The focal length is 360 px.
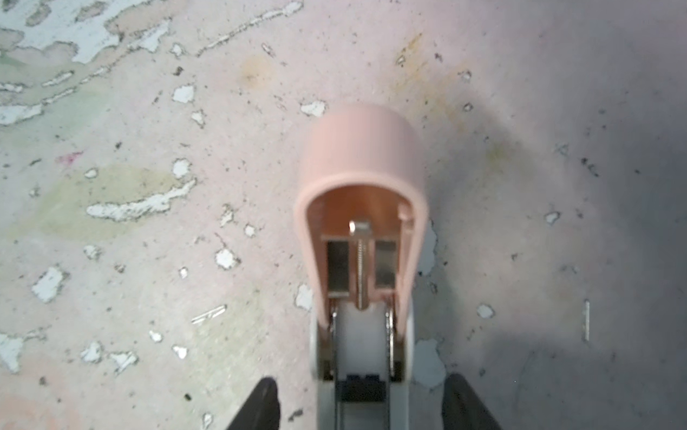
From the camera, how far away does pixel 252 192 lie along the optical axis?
4.98 inches

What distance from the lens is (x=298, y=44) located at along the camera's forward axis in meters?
0.128

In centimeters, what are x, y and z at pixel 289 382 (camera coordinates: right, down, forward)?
(-1.7, 4.9, 12.2)

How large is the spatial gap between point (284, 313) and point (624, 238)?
11.1 centimetres

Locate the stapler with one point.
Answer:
(362, 161)

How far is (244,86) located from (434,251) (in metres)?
0.085

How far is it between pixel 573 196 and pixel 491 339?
51mm

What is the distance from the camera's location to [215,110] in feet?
0.426

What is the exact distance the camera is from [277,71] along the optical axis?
0.128 meters

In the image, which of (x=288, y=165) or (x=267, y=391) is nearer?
(x=267, y=391)

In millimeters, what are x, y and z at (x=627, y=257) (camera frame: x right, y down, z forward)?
(89, 12, 113)

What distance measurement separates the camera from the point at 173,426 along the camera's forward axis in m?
0.125

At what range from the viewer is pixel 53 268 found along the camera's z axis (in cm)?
13.3

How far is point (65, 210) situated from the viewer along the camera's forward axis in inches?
5.26

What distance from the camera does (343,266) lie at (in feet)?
0.301

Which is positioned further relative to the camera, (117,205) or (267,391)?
(117,205)

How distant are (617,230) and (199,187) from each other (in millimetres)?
138
